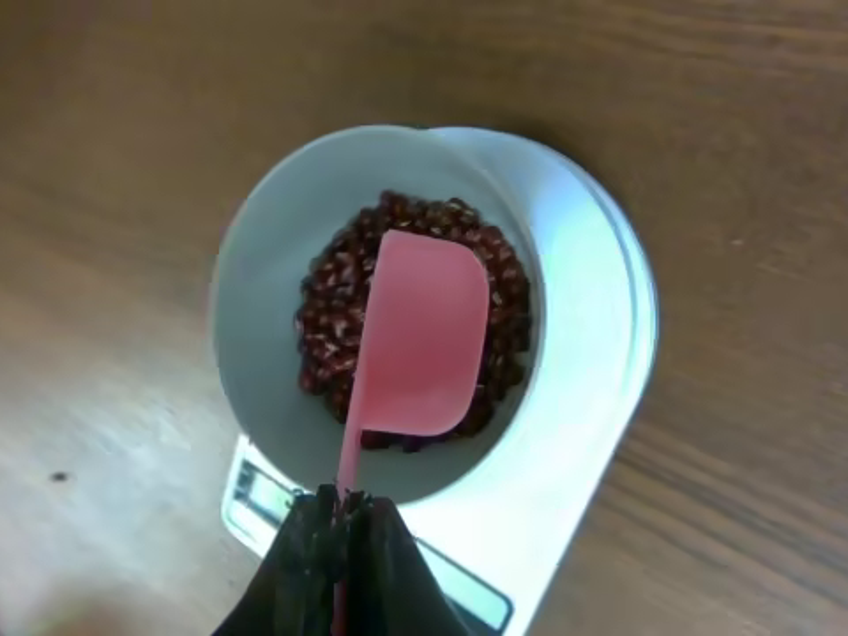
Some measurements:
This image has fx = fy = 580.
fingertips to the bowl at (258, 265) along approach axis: 135 millimeters
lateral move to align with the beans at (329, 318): left by 11 millimeters
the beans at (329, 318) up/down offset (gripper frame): down by 22 millimeters
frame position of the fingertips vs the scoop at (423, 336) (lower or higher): lower
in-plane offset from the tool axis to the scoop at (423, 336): right by 13 millimeters, up by 21 millimeters
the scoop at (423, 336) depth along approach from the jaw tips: 30 millimeters
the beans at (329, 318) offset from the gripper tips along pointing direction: 131 millimeters
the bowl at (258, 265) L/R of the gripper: left
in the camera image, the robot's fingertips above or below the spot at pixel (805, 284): below
